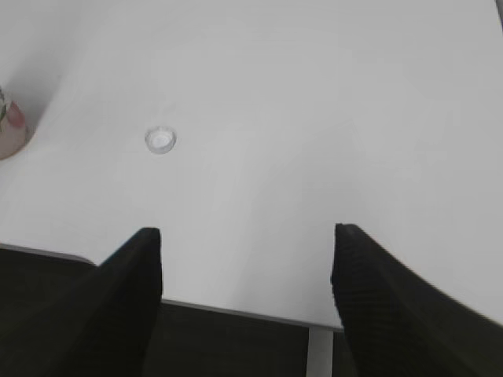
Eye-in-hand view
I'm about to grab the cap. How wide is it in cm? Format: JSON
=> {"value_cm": 3.1}
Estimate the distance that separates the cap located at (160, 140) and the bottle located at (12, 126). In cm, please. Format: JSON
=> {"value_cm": 13.5}
